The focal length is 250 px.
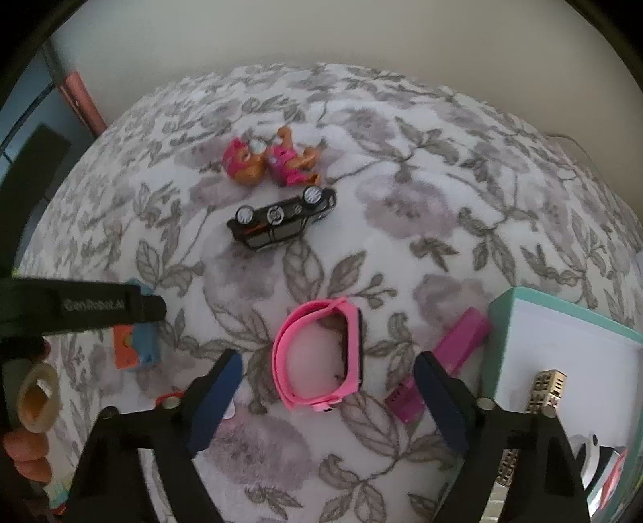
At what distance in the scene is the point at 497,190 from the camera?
0.562ft

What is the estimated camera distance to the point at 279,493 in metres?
0.11

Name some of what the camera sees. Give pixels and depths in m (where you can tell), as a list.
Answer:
- pink wristwatch (320,356): 0.139 m
- black toy car (281,221): 0.144 m
- pink pup figurine (273,163): 0.165 m
- teal-rimmed box (563,322)

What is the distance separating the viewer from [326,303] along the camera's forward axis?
0.14 metres

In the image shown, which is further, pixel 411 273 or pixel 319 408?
pixel 411 273

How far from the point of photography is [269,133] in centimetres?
20.5

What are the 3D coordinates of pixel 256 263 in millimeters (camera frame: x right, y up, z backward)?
(-47, 13, -164)

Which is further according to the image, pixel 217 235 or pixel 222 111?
pixel 222 111

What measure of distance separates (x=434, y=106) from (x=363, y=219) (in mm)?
210

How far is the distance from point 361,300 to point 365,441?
84mm

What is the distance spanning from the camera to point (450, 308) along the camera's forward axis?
14.1cm

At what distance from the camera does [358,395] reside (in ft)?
0.42

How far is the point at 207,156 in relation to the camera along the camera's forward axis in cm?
20.9

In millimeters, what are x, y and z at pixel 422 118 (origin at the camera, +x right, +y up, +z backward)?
(106, 181, -212)

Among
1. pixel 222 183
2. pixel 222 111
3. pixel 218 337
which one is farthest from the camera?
pixel 222 111

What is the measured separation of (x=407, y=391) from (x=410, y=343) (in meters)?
0.03

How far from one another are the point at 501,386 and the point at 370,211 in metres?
0.15

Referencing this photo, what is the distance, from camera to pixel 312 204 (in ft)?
0.47
